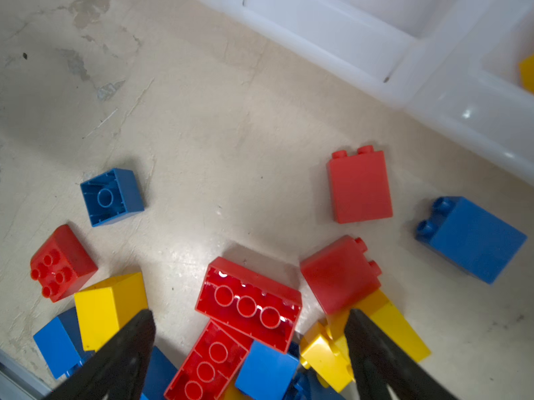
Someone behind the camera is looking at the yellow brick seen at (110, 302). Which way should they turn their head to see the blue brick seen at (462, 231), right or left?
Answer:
Right.
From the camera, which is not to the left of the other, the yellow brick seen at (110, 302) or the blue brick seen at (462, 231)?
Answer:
The blue brick.
